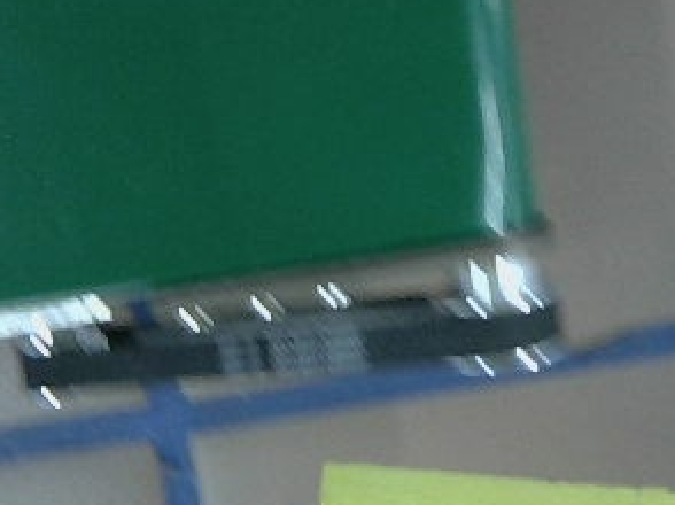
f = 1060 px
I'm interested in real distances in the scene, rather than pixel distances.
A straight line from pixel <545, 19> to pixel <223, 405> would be 5.5 inches long.
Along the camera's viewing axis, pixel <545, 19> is 11.0 inches out.
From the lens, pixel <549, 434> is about 11.9 inches away.
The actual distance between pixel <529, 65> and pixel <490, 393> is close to 3.7 inches.
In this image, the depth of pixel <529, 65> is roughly 11.1 inches.
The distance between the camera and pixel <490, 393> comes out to 11.9 inches.
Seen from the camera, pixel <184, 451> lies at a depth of 12.2 inches.
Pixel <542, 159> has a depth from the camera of 11.3 inches.
